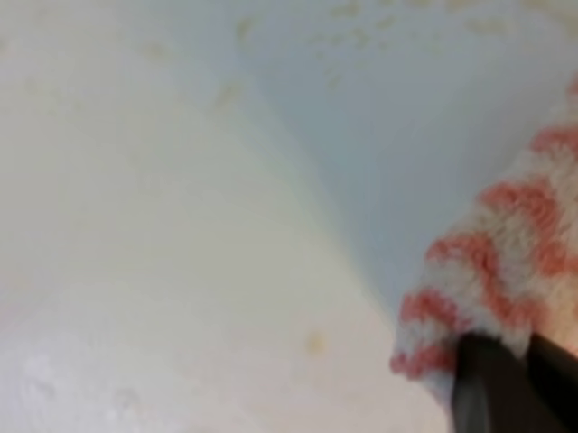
How far from the camera would you say the point at (0, 212) is, in centimetres? Tell me briefly.
Depth: 16.8 cm.
